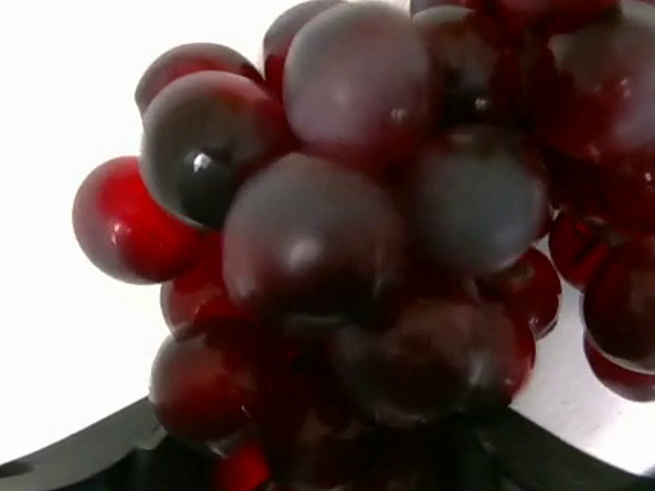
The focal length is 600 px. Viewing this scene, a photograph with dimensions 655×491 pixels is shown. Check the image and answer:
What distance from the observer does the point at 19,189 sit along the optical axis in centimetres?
14.2

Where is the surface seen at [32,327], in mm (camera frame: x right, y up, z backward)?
(-78, -22, -160)

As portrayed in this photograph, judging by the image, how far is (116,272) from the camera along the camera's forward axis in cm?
9.7

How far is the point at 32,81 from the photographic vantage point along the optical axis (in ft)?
0.430

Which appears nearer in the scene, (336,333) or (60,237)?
(336,333)

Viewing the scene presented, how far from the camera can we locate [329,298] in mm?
72

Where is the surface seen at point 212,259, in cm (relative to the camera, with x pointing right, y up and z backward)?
(-1.9, -0.3, -10.0)

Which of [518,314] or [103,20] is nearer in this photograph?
[518,314]

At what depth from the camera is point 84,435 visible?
0.090 meters

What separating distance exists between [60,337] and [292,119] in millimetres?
112

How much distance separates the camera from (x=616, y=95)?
0.253 ft

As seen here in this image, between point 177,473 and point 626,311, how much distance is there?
0.243ft

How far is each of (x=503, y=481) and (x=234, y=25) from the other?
97 mm

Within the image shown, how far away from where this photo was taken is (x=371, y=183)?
2.96 inches

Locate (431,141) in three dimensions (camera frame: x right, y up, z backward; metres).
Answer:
(0.014, 0.013, -0.079)

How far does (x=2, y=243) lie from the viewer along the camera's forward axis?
150 millimetres

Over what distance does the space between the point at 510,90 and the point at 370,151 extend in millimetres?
23

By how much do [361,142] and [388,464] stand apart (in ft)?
0.170

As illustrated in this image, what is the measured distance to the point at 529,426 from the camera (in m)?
0.090

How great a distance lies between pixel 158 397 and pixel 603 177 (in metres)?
0.076

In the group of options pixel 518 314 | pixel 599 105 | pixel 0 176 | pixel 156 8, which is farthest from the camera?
pixel 0 176

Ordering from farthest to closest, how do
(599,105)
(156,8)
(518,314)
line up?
(156,8)
(518,314)
(599,105)

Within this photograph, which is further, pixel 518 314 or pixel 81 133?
pixel 81 133
